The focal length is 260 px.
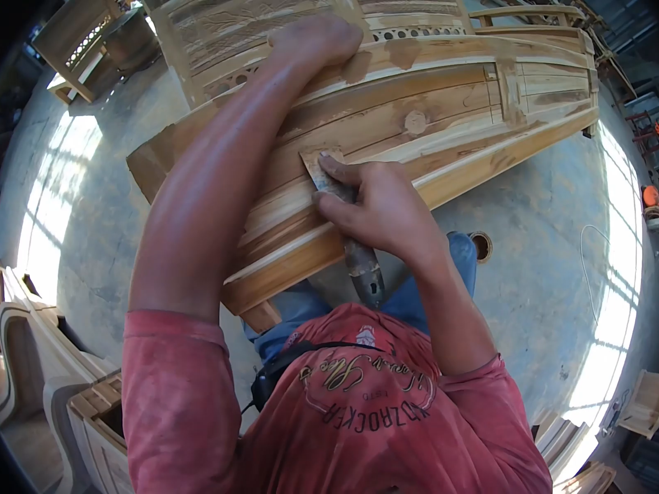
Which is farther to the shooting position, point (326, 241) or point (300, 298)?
point (300, 298)

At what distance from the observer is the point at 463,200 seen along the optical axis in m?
0.856

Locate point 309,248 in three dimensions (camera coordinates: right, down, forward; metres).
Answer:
(-0.026, 0.002, 0.324)

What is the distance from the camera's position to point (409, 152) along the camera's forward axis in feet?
1.018

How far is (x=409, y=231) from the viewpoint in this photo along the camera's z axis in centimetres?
20.5

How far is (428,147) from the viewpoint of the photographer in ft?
1.040

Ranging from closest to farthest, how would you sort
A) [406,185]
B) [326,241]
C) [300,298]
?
[406,185] < [326,241] < [300,298]

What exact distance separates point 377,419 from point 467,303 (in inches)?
6.31

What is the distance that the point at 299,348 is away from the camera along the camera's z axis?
0.460 m

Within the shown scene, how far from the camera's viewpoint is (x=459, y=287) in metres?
0.235

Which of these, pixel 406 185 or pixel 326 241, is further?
pixel 326 241

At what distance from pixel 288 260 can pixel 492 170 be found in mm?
366

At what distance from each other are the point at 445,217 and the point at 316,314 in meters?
0.585

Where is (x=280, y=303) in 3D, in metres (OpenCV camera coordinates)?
(-0.103, 0.116, 0.516)

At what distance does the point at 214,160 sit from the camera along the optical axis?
0.497ft

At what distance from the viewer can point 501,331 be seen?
0.820 meters

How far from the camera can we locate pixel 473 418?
0.663 ft

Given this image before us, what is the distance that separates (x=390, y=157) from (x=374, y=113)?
0.062 metres

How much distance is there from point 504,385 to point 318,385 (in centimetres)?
24.1

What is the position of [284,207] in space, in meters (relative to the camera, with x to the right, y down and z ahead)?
(-0.053, -0.047, 0.298)

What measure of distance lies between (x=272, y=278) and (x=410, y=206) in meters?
0.201

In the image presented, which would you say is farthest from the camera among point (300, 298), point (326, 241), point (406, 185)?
point (300, 298)
